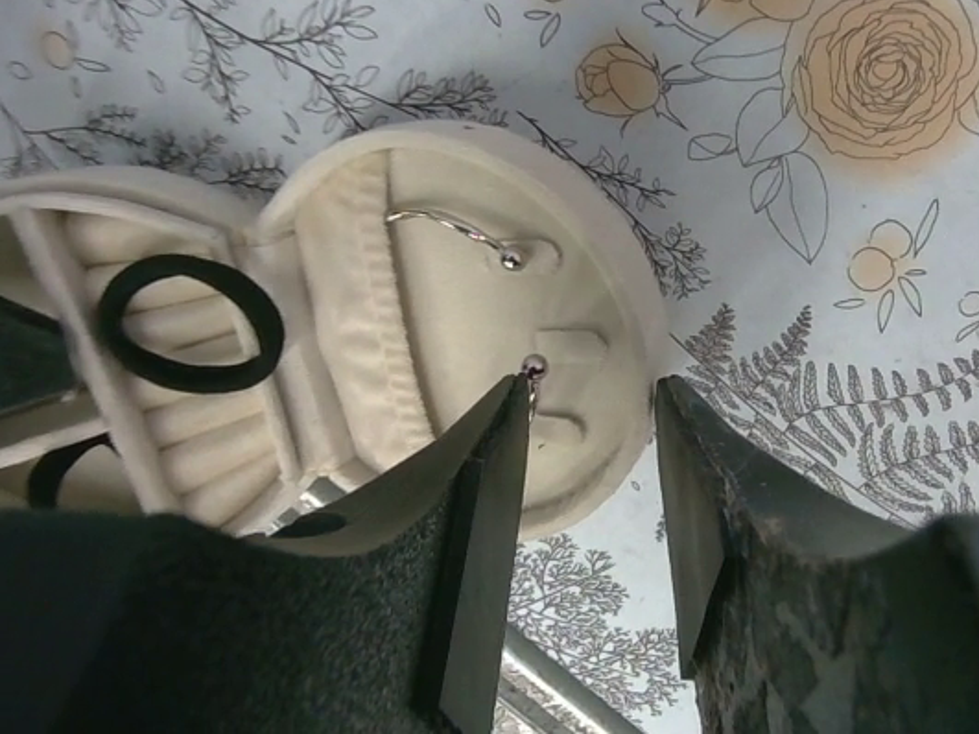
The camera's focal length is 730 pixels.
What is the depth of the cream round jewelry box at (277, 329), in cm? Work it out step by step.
Actual span ~ 12.7 cm
Edge pixels: (65, 329), (664, 329)
Span in the image = 664 - 65 = 599 px
Distance = focal length * actual span / span in the image = 730 * 12.7 / 599 = 15.5 cm
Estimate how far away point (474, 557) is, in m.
0.07
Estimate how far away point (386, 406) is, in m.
0.17
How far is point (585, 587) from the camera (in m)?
0.21
